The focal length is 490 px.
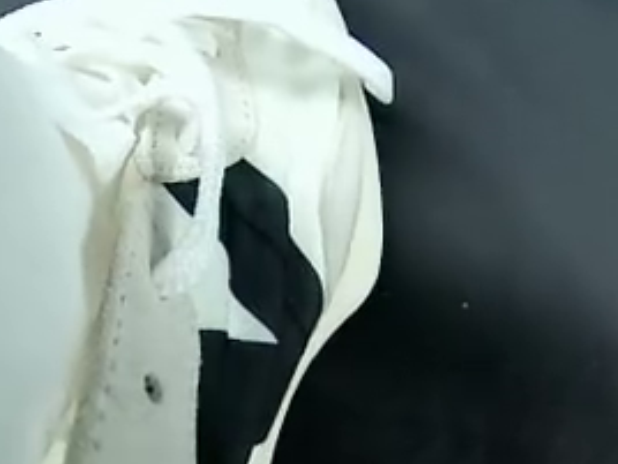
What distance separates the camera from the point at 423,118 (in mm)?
176

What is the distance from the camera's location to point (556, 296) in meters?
0.166

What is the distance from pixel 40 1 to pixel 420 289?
0.207m

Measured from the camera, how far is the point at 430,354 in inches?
6.36

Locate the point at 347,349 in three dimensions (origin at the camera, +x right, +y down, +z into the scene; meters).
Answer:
(0.013, 0.039, 0.161)

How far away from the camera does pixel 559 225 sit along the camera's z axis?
0.561ft

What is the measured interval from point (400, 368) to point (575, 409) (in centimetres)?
7.5

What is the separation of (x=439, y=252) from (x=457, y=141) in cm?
4.3

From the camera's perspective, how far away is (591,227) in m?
0.171

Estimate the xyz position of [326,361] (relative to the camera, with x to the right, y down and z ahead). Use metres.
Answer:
(0.006, 0.043, 0.160)

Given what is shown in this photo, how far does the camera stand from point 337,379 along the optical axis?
15.9 cm

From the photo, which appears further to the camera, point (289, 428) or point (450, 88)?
point (450, 88)

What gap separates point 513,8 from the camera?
188 mm

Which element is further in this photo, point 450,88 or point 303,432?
point 450,88

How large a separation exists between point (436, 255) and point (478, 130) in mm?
52

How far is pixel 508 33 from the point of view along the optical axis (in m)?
0.185

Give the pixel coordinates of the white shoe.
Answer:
(190, 262)
